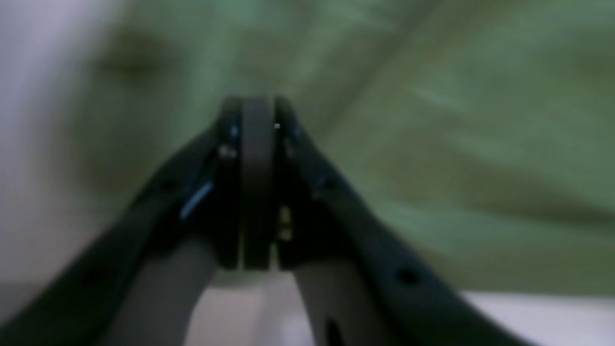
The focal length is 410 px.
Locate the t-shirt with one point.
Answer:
[439, 58]

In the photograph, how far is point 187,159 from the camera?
0.091m

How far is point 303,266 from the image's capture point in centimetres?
9.9

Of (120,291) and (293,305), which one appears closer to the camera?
(120,291)

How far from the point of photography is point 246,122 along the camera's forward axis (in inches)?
4.14

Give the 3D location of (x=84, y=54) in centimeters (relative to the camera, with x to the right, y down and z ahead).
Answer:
(-11.5, -6.1, 19.3)

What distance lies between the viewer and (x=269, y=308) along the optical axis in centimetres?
20.0

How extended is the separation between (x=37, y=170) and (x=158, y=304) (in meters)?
0.159

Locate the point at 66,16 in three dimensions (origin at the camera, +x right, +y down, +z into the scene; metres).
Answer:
(-0.127, -0.082, 0.194)

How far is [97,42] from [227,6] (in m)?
0.070

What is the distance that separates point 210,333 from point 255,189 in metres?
0.126

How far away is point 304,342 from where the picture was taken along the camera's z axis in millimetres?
203

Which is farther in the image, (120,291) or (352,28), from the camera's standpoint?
(352,28)

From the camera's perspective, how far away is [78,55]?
0.193 metres

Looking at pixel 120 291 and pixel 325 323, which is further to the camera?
pixel 325 323

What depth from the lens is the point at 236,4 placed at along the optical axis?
0.201 m

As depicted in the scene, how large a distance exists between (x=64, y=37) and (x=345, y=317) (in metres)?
0.202

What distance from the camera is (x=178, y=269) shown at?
0.079m
